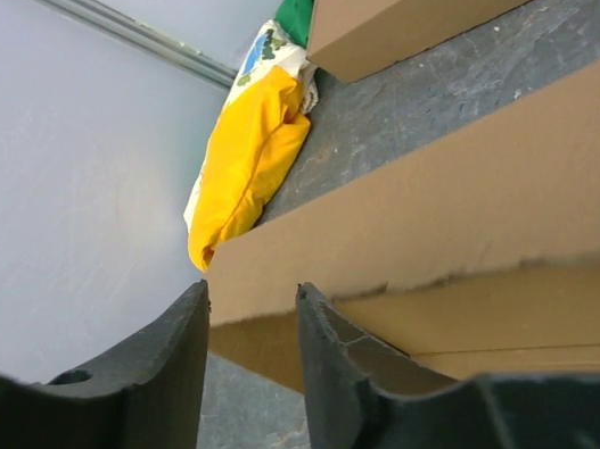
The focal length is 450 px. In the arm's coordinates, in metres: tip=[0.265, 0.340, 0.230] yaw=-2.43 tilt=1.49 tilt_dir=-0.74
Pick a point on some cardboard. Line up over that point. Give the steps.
Cardboard: pixel (377, 17)
Where the gripper would land: (573, 376)
Error right in the picture ≈ -0.022 m
Error up in the picture ≈ 0.312 m
Picture right, in the arm's axes = (cos(yaw), sin(yaw)) = (cos(-2.43), sin(-2.43)) = (-0.757, -0.653)
Picture up, in the arm's axes = (-sin(yaw), cos(yaw)) = (0.653, -0.757)
Move = error right * picture right + error up * picture up = -0.022 * (-0.757, -0.653) + 0.312 * (0.653, -0.757) = (0.220, -0.222) m
New position = tip + move = (0.265, 0.340) + (0.220, -0.222) = (0.485, 0.118) m
Distance to move = sqrt(0.220^2 + (-0.222)^2) = 0.313 m
Already lined up (within 0.02 m)? 0.313 >= 0.02, so no
